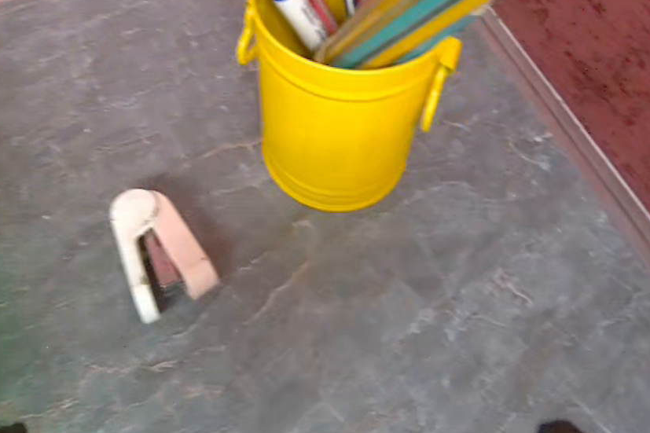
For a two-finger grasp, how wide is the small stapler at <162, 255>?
1.5 in
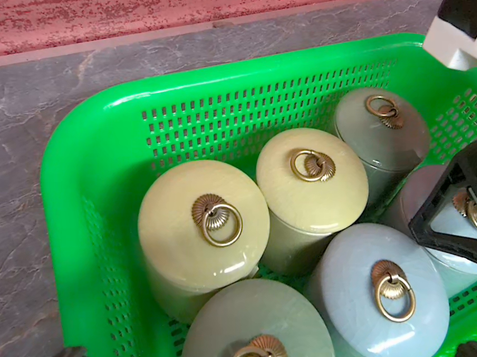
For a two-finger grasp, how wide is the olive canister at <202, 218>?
3.2 in
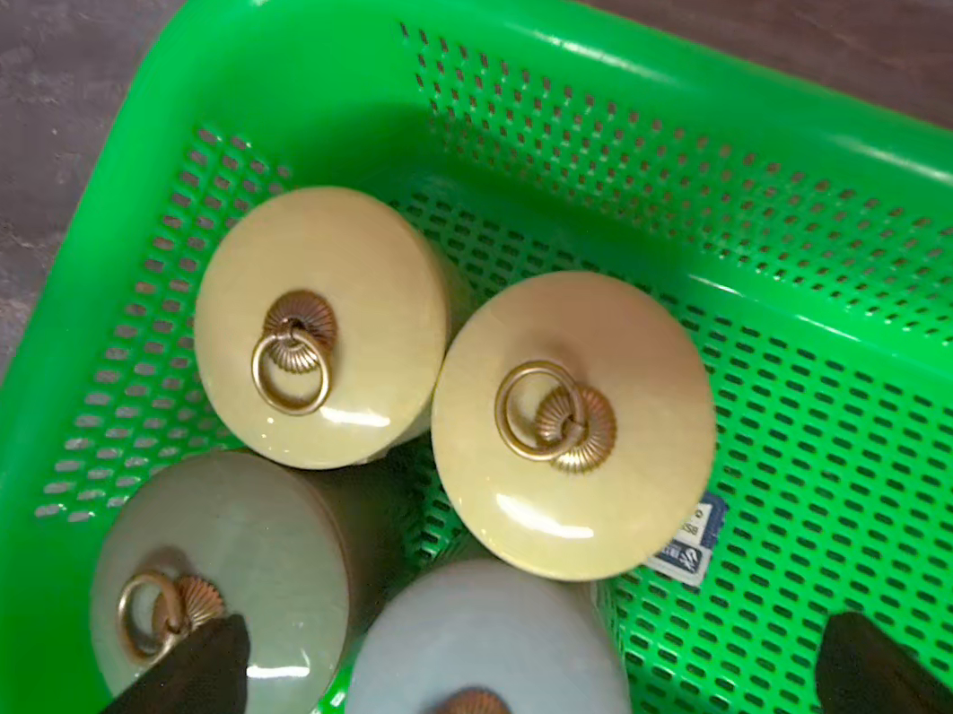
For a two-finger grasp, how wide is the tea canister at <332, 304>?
3.0 in
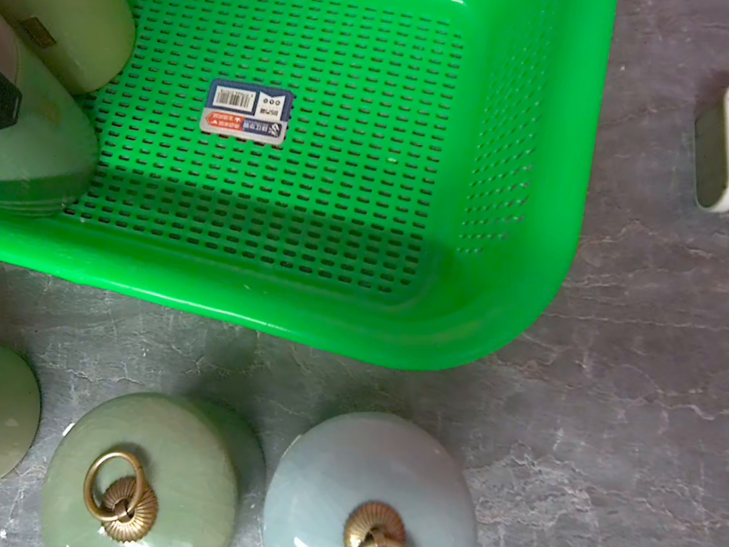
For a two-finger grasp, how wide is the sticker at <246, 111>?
1.3 in
